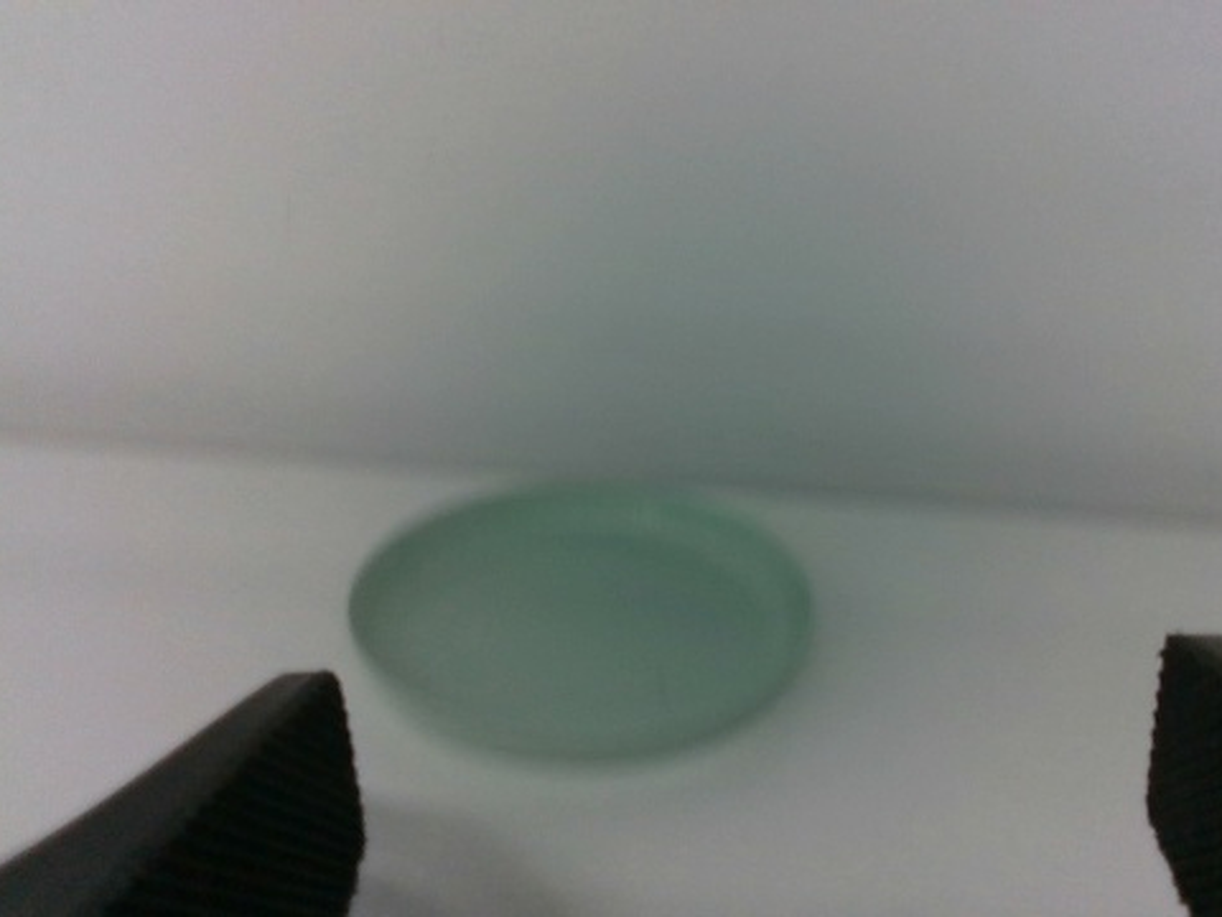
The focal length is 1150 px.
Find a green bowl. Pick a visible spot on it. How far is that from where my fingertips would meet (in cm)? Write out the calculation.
Where the fingertips would meet: pixel (769, 775), depth ≈ 11.9 cm
Green bowl: pixel (584, 620), depth ≈ 48.5 cm
Ahead = object depth - fingertip depth = 48.5 - 11.9 = 36.6 cm
Right of the fingertips ≈ -5.6 cm
Down from the fingertips ≈ 3.4 cm
Distance = √(ahead² + right² + down²) = √(36.6² + (-5.6)² + 3.4²) = 37.2 cm
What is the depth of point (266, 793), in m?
0.10
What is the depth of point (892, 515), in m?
0.60
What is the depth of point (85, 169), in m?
0.60
